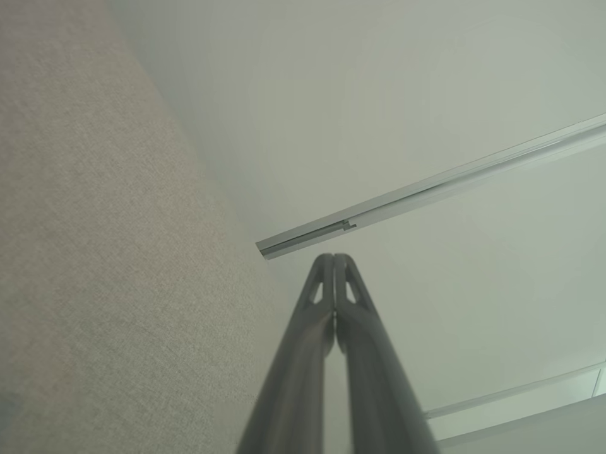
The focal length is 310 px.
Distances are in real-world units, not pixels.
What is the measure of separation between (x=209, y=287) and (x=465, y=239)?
0.722 meters

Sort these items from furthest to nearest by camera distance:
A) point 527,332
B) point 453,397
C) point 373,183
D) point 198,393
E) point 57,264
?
1. point 453,397
2. point 527,332
3. point 373,183
4. point 198,393
5. point 57,264

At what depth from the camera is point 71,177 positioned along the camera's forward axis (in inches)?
8.40

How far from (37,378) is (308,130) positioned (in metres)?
0.620

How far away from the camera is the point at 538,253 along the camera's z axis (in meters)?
0.793

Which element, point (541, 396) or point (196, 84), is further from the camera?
point (541, 396)

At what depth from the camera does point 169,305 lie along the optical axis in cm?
24.8

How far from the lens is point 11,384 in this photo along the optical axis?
14.1cm

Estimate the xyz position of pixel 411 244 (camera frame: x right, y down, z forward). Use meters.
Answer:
(0.298, 0.049, 0.817)

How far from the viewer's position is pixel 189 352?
0.247 meters

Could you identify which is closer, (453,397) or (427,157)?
(427,157)

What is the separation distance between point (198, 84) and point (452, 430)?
149.9 cm

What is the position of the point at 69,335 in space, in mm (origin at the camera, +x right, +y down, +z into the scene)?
(-124, 58, 172)

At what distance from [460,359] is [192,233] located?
107.7 centimetres

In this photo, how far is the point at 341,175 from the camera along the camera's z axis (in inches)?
28.90

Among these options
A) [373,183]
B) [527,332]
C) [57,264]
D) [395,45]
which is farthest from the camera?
[527,332]

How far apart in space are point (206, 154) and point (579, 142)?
2.786ft

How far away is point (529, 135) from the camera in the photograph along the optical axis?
0.659 m

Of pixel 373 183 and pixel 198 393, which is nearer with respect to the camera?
pixel 198 393

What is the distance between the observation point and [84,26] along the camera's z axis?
29.1 cm

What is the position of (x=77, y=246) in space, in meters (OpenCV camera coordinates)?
(-0.135, 0.012, 0.197)

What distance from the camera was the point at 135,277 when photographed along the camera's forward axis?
228mm
